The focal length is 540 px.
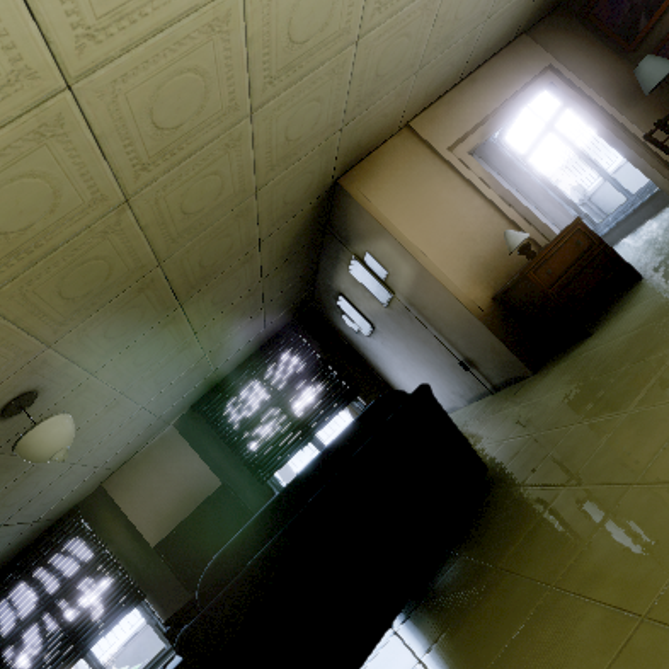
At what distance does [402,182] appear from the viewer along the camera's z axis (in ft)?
18.8

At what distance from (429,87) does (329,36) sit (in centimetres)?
239

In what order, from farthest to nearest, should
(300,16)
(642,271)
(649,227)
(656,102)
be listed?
1. (649,227)
2. (656,102)
3. (642,271)
4. (300,16)

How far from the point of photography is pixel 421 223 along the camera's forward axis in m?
5.61

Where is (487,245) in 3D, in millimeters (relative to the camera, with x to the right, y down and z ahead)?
(1581, -932, 5616)

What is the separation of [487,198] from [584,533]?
4.33 metres

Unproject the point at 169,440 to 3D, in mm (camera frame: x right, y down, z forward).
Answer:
(-2569, 1612, 8507)

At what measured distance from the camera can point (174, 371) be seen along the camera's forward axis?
669 cm

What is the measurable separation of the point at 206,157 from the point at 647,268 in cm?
418

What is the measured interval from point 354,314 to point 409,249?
2601mm

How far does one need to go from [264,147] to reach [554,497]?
304 centimetres

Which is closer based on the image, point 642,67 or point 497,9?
point 497,9

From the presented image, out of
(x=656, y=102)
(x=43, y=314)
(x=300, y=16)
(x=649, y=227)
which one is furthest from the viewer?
(x=649, y=227)

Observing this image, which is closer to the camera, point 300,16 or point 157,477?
point 300,16

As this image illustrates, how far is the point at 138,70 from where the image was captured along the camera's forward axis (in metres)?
2.58

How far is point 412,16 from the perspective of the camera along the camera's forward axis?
163 inches

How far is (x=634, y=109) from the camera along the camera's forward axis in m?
6.31

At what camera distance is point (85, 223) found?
10.5 feet

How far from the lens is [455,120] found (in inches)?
235

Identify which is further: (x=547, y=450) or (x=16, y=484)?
(x=16, y=484)

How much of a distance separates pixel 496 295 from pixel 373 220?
1.45m

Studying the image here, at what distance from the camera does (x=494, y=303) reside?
544 centimetres

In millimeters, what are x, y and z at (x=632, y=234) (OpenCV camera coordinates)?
(4438, -1521, 8106)
